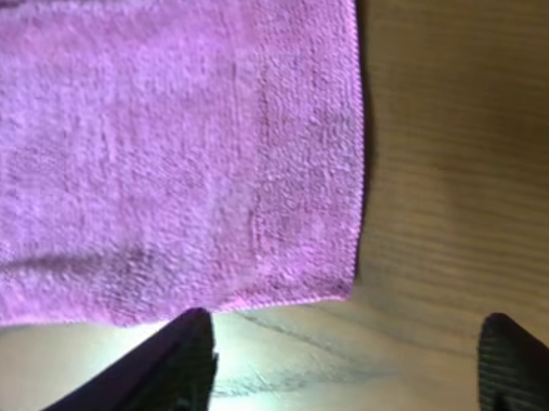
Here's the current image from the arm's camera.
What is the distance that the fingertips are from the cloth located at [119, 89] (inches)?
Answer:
Approximately 7 in
